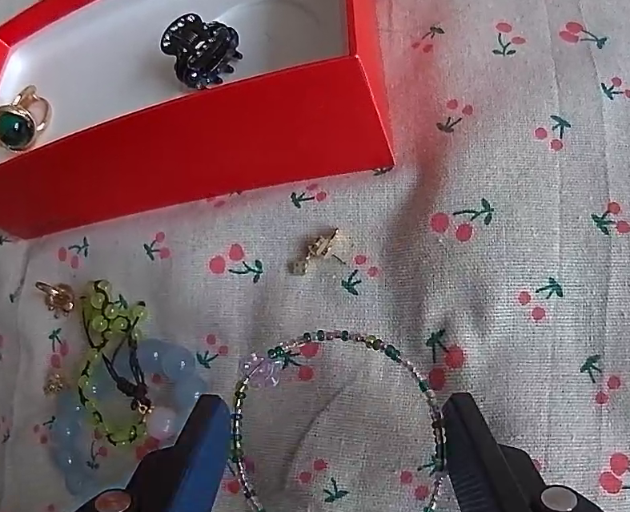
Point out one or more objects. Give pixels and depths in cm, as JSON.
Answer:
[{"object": "small gold charm", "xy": [318, 252], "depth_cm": 16.1}]

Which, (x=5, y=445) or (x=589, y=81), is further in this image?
(x=5, y=445)

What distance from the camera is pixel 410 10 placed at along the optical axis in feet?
0.58

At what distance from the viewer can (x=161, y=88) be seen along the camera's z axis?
0.531 feet

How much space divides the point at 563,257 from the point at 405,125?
2.72 inches

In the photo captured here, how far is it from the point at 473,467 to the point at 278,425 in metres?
0.08

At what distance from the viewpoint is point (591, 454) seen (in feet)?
0.37

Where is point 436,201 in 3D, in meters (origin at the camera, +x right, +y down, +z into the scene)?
(0.038, -0.017, 0.150)

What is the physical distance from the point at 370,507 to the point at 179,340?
0.286 feet

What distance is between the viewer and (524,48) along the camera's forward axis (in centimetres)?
15.5

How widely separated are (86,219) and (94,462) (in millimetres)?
98

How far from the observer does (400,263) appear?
15.0 centimetres

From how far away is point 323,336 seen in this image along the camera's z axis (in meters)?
0.15

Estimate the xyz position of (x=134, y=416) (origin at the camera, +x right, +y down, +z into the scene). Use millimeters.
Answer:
(-66, 57, 163)

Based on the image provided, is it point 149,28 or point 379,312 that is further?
point 149,28

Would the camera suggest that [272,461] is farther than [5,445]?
No

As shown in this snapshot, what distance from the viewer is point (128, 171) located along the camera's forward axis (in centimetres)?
15.7

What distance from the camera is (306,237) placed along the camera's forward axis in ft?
0.54
